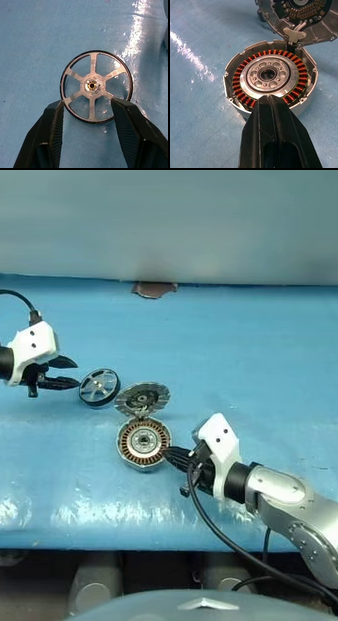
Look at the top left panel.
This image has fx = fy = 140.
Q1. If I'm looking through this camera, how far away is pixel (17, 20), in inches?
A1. roughly 10.3 in

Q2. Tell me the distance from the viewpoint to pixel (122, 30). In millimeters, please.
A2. roughly 206 mm

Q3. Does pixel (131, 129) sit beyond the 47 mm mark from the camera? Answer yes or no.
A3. yes

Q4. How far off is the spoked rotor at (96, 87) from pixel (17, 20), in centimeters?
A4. roughly 22.2 cm

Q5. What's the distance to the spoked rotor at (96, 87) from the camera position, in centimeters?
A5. roughly 15.3 cm

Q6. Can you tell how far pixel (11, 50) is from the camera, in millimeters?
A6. roughly 232 mm

